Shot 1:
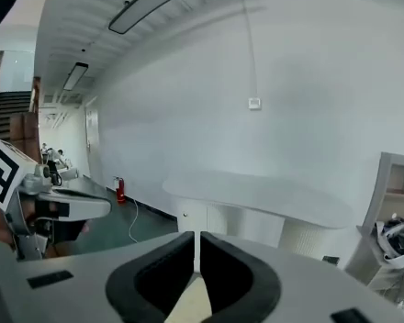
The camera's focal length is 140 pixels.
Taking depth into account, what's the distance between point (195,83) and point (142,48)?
105 cm
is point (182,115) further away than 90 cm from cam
Yes
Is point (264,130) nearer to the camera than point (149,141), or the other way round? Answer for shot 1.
Point (264,130)
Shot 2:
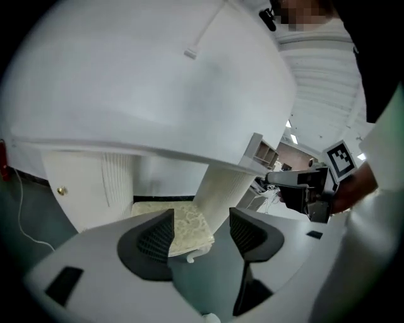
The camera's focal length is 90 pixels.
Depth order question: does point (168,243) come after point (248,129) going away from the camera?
No
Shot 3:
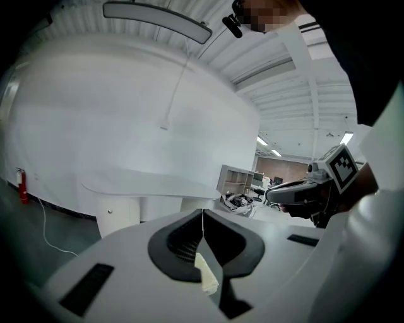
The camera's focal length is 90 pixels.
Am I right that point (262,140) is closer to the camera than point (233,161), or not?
No
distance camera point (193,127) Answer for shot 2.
79 cm
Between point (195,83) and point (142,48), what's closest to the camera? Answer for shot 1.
Point (195,83)
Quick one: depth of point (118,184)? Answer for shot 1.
198 cm
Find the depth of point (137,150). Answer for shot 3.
82 cm
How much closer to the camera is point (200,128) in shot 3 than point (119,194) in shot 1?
86 cm
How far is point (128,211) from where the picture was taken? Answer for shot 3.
51 cm
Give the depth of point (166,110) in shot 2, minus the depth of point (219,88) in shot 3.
-55 cm
